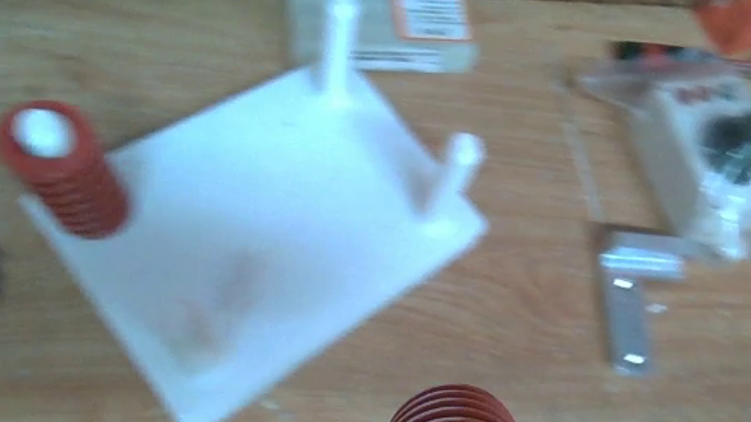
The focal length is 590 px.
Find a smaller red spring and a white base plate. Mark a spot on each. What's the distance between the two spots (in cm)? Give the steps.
Smaller red spring: at (62, 173), depth: about 19.5 cm
White base plate: at (262, 239), depth: about 25.6 cm
Gap across the image: about 5.1 cm
Depth gap = 25.6 - 19.5 = 6.1 cm
Total distance = sqrt(gap across the image^2 + depth gap^2) = sqrt(5.1^2 + 6.1^2) = 8.0 cm
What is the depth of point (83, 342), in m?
0.237
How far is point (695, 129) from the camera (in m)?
0.312
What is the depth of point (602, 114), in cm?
35.0
